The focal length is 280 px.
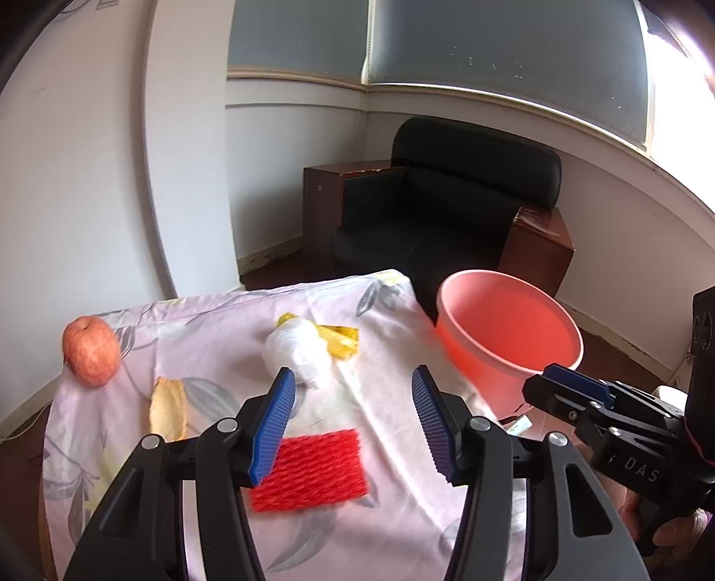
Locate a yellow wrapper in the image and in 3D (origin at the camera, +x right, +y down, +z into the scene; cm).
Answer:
(341,342), at (-1.4, 4.1, 28.4)

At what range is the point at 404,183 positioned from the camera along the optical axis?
115.0cm

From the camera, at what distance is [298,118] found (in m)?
1.109

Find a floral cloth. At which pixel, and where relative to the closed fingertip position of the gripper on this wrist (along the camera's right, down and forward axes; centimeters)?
(393, 402), offset (3.8, 6.2, 12.5)

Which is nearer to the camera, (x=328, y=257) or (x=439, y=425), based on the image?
(x=439, y=425)

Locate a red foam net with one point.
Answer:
(312, 469)

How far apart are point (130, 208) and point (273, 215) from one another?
2.481ft

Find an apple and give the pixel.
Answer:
[91,351]

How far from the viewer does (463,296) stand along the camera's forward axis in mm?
412

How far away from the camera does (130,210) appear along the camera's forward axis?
2.141 ft

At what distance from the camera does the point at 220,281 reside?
97.9 cm

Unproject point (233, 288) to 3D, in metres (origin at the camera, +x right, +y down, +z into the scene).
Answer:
(-0.496, -0.062, 1.041)

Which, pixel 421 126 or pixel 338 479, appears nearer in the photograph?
pixel 338 479

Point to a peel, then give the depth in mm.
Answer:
[167, 409], 206 mm

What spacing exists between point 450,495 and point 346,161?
168.2 centimetres

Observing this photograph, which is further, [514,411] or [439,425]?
[514,411]

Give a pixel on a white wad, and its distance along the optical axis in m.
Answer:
[299,353], 0.241 m

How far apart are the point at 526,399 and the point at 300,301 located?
0.287m

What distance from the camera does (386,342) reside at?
319 mm

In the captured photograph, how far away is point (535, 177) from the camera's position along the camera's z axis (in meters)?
0.867

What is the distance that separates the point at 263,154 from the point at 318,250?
56.4cm

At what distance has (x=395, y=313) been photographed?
0.353 m

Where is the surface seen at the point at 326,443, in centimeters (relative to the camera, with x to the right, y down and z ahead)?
(-2.2, 10.8, 19.3)
